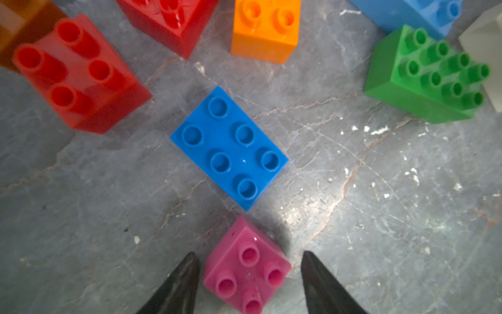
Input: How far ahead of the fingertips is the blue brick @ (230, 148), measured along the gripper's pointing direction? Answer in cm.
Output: 1.3 cm
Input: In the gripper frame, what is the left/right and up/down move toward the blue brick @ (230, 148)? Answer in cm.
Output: left: 0.9 cm, then up: 5.5 cm
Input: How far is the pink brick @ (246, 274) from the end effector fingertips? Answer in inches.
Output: 0.5 in
